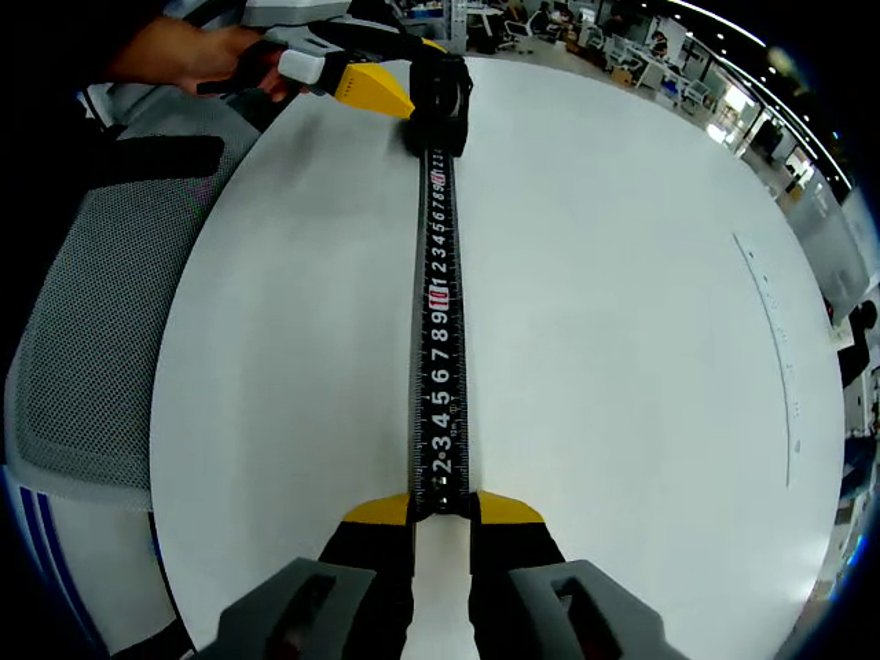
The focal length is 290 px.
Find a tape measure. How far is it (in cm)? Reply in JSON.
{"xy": [437, 459], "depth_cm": 11.0}
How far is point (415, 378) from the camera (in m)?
0.125
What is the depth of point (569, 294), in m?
0.158
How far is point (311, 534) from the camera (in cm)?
11.9
